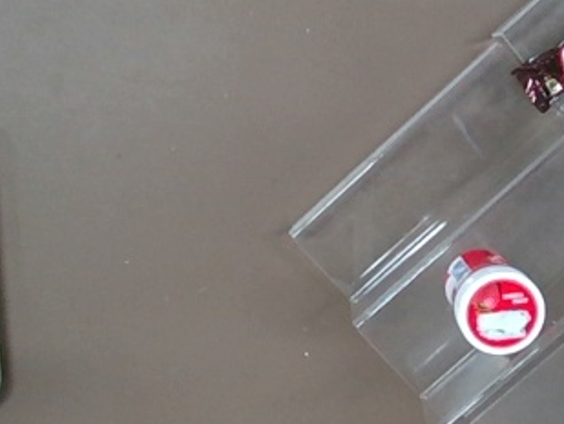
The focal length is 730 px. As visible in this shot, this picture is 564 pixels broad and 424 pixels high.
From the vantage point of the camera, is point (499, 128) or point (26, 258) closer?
point (499, 128)

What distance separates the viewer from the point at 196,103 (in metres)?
0.596

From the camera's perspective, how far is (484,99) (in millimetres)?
566

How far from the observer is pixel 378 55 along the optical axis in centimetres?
57.4

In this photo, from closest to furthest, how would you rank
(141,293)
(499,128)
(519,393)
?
(519,393)
(499,128)
(141,293)

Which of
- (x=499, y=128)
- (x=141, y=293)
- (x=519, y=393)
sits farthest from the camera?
(x=141, y=293)

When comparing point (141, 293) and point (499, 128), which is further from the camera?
point (141, 293)

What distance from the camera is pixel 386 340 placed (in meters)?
0.591

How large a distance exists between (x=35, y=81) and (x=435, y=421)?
1.355 ft

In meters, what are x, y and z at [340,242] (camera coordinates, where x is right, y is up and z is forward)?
(0.048, -0.025, 0.596)

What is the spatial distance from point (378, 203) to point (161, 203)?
0.179 m

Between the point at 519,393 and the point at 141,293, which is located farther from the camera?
the point at 141,293

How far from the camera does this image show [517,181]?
0.565 m

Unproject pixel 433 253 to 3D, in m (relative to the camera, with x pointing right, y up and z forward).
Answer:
(0.122, -0.033, 0.578)

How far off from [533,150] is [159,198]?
1.009 ft

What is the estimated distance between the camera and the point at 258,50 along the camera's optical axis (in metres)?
0.584

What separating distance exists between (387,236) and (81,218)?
0.253m

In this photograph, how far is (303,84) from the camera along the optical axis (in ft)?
1.916

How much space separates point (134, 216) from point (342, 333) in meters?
0.198

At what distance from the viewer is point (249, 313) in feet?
2.018

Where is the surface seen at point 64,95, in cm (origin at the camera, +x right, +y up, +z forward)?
(-17.3, 9.3, 60.9)

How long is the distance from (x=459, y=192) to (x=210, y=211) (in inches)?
8.03

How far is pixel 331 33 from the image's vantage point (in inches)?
22.64
